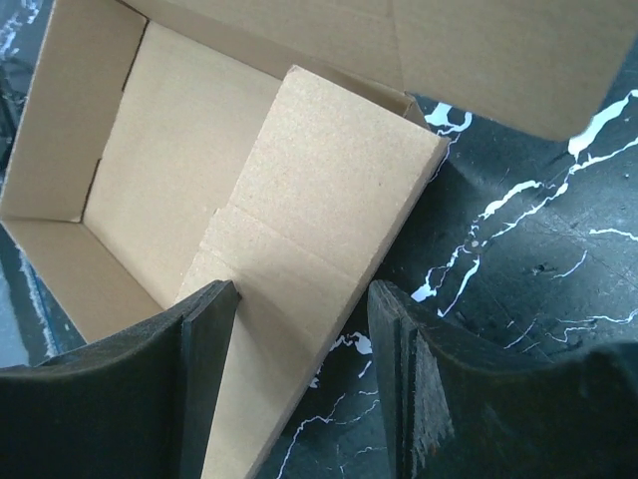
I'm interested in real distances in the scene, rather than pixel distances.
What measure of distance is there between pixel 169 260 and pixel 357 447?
0.177m

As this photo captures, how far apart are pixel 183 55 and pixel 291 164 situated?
0.638 ft

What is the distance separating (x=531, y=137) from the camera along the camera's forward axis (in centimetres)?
16.8

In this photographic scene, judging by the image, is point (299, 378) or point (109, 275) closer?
point (299, 378)

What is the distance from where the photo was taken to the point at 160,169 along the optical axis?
290 millimetres

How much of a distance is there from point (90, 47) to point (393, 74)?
0.251 m

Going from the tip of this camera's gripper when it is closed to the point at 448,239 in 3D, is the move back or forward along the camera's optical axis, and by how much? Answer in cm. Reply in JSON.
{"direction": "forward", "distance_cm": 3.5}

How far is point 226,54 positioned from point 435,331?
237 mm

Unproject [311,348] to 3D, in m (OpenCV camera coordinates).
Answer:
(-0.003, 0.039, 0.145)

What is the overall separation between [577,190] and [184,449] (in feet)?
0.552

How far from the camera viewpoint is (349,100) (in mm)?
134

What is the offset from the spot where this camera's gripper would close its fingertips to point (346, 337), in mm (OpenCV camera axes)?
(22, 34, 60)

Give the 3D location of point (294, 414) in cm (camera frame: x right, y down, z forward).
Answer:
(-1.4, 9.8, 22.4)

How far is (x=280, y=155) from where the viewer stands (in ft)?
0.468

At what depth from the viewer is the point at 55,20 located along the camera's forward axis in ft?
0.833

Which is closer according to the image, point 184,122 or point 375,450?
point 375,450

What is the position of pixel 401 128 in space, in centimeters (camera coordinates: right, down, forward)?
(2.7, -3.8, 12.9)

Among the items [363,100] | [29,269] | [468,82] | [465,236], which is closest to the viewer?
[468,82]

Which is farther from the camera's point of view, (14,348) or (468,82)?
(14,348)

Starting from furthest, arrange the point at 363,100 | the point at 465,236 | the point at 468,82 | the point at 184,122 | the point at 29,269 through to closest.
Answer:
1. the point at 29,269
2. the point at 184,122
3. the point at 465,236
4. the point at 363,100
5. the point at 468,82

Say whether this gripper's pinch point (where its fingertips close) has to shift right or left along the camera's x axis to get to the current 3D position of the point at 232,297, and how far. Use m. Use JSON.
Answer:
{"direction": "left", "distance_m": 0.024}

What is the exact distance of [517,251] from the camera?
0.555 ft

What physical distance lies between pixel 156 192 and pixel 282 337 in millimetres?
194

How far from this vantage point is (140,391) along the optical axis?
7.0 centimetres

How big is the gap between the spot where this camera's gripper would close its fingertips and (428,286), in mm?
72

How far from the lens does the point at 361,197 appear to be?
0.443ft

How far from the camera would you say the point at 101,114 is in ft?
1.013
